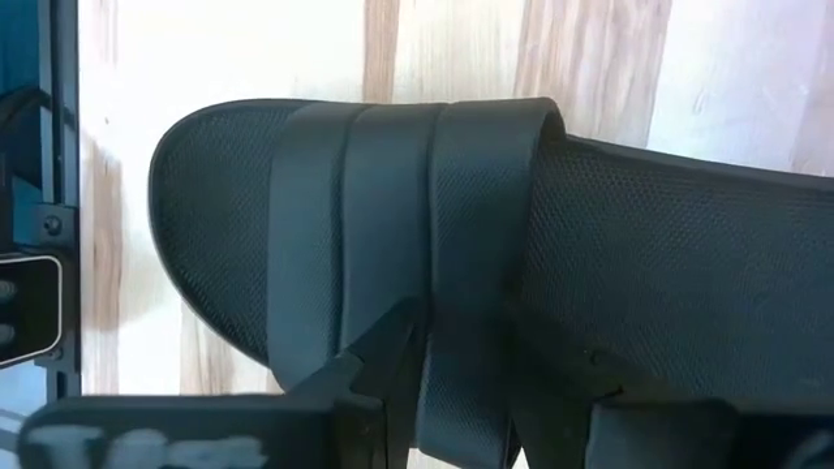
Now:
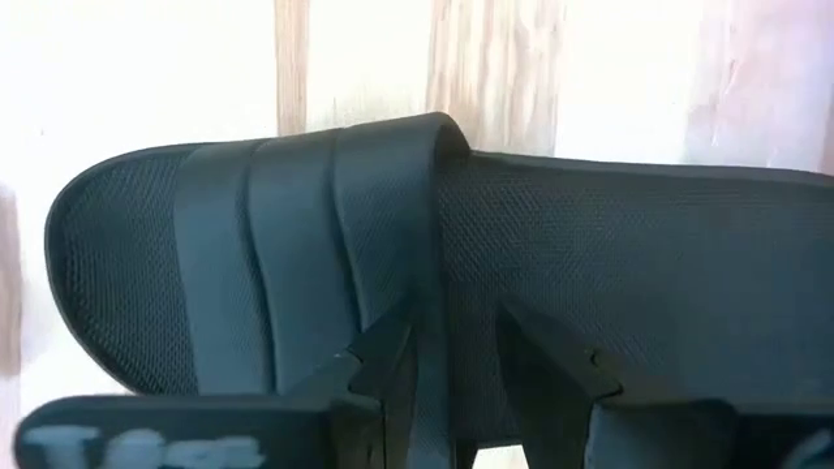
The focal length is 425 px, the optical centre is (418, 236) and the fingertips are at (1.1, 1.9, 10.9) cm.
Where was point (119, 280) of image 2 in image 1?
[212, 232]
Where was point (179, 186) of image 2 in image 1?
[278, 144]
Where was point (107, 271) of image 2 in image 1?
[202, 222]
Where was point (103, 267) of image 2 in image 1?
[199, 217]
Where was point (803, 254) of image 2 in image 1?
out of view
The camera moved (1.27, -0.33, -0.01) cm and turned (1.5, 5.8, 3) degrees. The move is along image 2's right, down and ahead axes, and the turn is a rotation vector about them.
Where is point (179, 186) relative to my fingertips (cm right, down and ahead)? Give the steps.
Same point in image 1: (278, 144)
Lens distortion: small
With the camera's turn undone = (278, 144) rotated by (-1.5, -5.8, -3) degrees = (225, 161)
Shift in x = 225 - 179 = 46 px
Pixels from centre = 225 - 418 = -193 px
Depth = (focal length · move right - pixels from centre · move ahead) / shift = (425 · 1.27 - (-193) · (-0.01)) / 46 = (539.75 - 1.93) / 46 = 537.82 / 46 = 11.7 cm
Right of the camera = (x - centre x) · depth / focal length = (179 - 418) · 11.7 / 425 = -6.6 cm
Down from the camera = (y - centre y) · depth / focal length = (186 - 236) · 11.7 / 425 = -1.4 cm
Offset = (right, down, depth) - fingertips = (-6.6, -1.4, 11.7) - (1.1, 1.9, 10.9) = (-7.7, -3.3, 0.8) cm
Between the fingers? no
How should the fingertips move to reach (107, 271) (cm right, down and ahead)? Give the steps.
Same point in image 1: (202, 222)
Lens distortion: small
With the camera's turn undone = (202, 222) rotated by (-1.5, -5.8, -3) degrees = (145, 246)
Shift in x = 145 - 107 = 38 px
Pixels from centre = 145 - 418 = -273 px
Depth = (focal length · move right - pixels from centre · move ahead) / shift = (425 · 1.27 - (-273) · (-0.01)) / 38 = (539.75 - 2.73) / 38 = 537.02 / 38 = 14.1 cm
Right of the camera ≈ -10.5 cm
Down from the camera ≈ 1.2 cm
Offset = (right, down, depth) - fingertips = (-10.5, 1.2, 14.1) - (1.1, 1.9, 10.9) = (-11.6, -0.7, 3.2) cm
Between the fingers? no
